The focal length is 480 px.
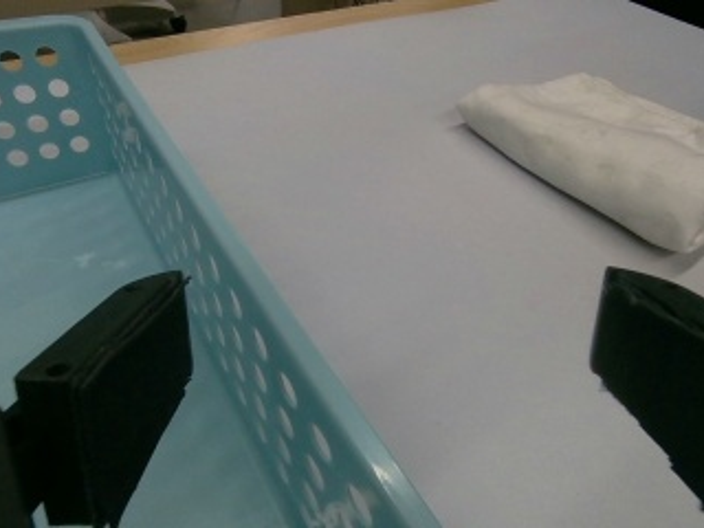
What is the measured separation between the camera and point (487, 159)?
31.3cm

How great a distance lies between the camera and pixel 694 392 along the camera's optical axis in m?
0.072

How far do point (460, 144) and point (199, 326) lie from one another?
0.217m

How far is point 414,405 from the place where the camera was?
18.8 centimetres

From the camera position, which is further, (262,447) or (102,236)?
(102,236)

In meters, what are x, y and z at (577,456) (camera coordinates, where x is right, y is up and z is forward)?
(0.084, -0.072, 0.179)

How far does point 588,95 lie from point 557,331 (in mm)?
219

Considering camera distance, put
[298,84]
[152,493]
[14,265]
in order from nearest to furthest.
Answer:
[152,493] → [14,265] → [298,84]

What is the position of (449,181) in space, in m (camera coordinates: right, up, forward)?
(0.060, 0.050, 0.294)

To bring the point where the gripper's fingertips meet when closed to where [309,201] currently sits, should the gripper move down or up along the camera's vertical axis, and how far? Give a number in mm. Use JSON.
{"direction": "up", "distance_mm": 43}

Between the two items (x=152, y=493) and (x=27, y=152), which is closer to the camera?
(x=152, y=493)

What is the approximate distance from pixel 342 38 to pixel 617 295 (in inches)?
16.37

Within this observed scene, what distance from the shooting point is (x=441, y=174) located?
0.298m

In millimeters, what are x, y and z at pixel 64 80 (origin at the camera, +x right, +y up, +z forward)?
(-142, 91, 230)

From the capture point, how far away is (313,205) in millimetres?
268

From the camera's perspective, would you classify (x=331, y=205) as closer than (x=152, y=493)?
No

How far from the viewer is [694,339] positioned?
0.071 metres

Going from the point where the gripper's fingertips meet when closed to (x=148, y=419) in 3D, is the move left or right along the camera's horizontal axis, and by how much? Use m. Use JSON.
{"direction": "left", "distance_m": 0.040}

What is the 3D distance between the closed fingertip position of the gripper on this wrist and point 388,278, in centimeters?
12.1

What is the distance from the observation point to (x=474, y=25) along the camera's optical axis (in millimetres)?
484

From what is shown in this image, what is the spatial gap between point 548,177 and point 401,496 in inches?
9.99

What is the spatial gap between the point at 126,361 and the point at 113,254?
0.181m

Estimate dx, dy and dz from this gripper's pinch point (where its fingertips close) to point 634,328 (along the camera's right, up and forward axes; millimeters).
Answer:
(41, -4, -32)

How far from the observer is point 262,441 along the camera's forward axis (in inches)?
6.09

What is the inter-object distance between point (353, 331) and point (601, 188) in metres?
0.165

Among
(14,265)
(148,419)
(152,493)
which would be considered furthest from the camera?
(14,265)

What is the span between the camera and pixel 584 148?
0.909 ft
